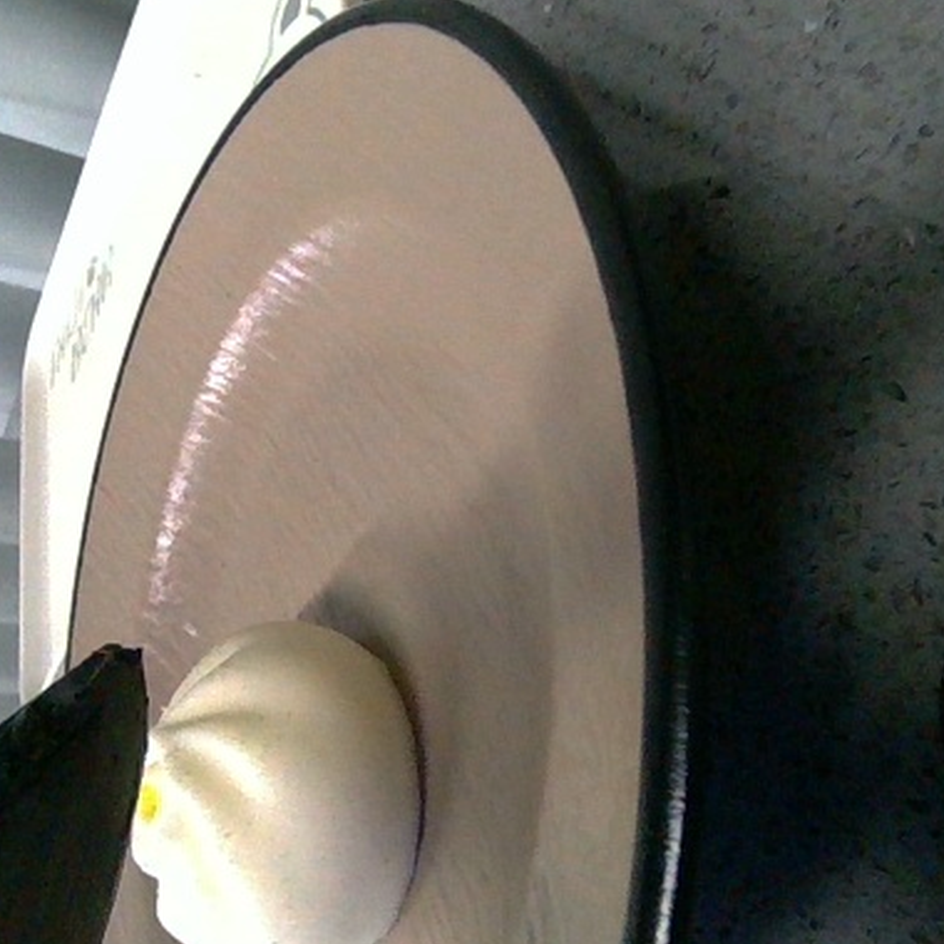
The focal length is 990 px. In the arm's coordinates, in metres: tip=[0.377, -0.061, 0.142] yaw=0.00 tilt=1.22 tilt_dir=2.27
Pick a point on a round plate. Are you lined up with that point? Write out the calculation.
Round plate: pixel (381, 431)
Going straight down, the gripper lands at: (587, 680)
Offset right in the picture: about -0.080 m
Offset up in the picture: about 0.051 m
Picture right, in the arm's axes = (cos(yaw), sin(yaw)) = (cos(0.00), sin(0.00)) = (1.000, 0.000)
Picture up, in the arm's axes = (-sin(yaw), cos(yaw)) = (0.000, 1.000)
Move = offset right * picture right + offset up * picture up = -0.080 * (1.000, 0.000) + 0.051 * (0.000, 1.000) = (-0.080, 0.051) m
New position = tip + move = (0.377, -0.061) + (-0.080, 0.051) = (0.297, -0.010) m
Distance to move = sqrt((-0.080)^2 + 0.051^2) = 0.095 m
Lined up (within 0.02 m)? 0.095 >= 0.02, so no
